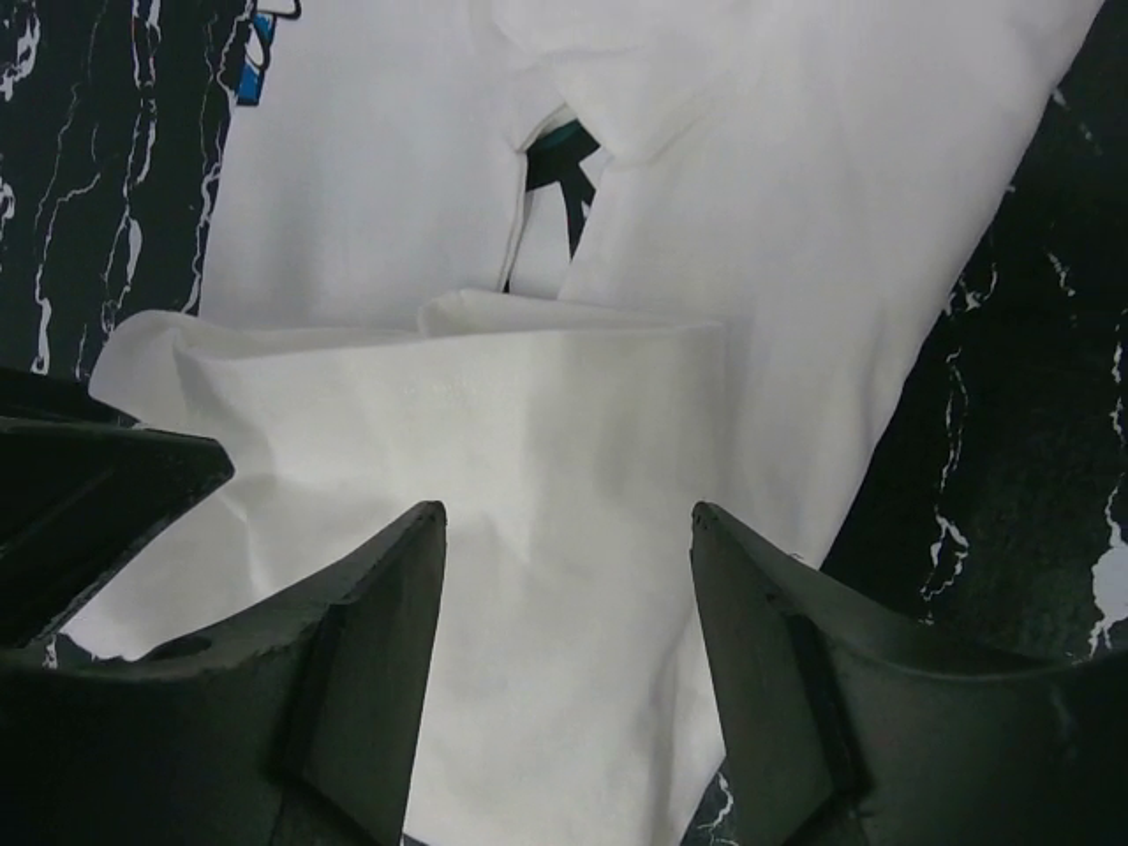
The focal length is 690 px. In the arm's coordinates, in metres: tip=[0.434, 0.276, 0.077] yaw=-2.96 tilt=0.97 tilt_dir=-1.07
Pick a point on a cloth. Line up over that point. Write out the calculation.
Cloth: at (557, 423)
Going straight down, the gripper lands at: (626, 506)
Gap right in the picture ≈ -0.018 m
Gap up in the picture ≈ 0.022 m
Picture right, in the arm's axes = (cos(yaw), sin(yaw)) = (cos(-2.96), sin(-2.96)) = (-0.984, -0.181)
Picture up, in the arm's axes = (-sin(yaw), cos(yaw)) = (0.181, -0.984)
Move = gap right · picture right + gap up · picture up = -0.018 · (-0.984, -0.181) + 0.022 · (0.181, -0.984) = (0.022, -0.018) m
New position = tip + move = (0.434, 0.276) + (0.022, -0.018) = (0.456, 0.258) m
Length of the move = √(0.022² + (-0.018)²) = 0.028 m
Lined up before the move (within 0.02 m)? 0.028 ≥ 0.02, so no
